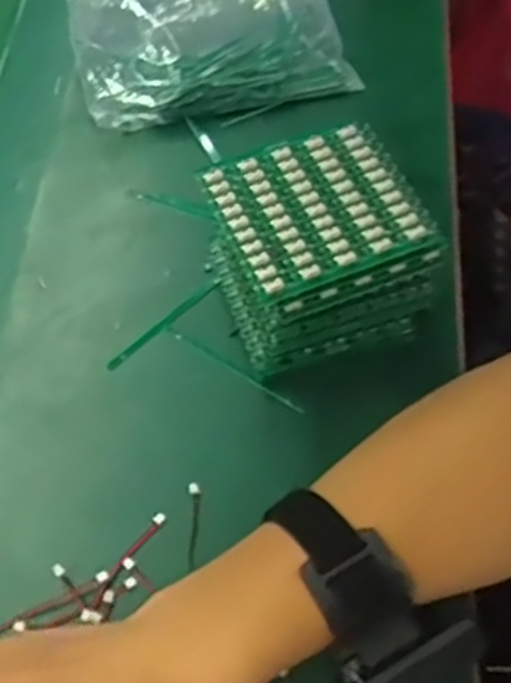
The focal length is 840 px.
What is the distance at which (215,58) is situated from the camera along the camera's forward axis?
0.54m

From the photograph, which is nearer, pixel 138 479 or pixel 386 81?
pixel 138 479

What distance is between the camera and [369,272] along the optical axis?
386 mm

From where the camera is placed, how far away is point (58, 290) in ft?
1.52

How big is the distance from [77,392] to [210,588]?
14.1 cm

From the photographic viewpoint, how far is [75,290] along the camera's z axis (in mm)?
464

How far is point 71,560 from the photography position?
15.37 inches

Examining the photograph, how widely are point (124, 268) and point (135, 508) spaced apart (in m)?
0.14

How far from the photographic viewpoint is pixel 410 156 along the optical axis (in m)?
0.54

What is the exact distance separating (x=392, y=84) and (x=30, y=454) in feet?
1.33

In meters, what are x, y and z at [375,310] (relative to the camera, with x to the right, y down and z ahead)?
(0.061, -0.016, 0.427)

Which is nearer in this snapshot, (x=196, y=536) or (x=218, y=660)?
(x=218, y=660)

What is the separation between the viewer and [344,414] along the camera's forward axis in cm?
43.8

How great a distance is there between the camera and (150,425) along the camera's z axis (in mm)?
428

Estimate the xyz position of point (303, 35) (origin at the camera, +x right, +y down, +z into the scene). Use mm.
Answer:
(32, -203, 546)

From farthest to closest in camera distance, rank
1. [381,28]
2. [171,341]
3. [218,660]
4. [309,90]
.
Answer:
[381,28] → [309,90] → [171,341] → [218,660]

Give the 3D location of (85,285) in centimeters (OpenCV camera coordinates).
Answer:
(-9.5, -3.1, 46.4)

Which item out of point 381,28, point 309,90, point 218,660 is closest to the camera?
point 218,660

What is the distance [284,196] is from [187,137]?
149 mm

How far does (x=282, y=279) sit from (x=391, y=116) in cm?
23.0

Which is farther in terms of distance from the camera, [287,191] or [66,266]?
[66,266]

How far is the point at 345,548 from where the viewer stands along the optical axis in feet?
1.10

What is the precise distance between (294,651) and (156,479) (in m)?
0.12
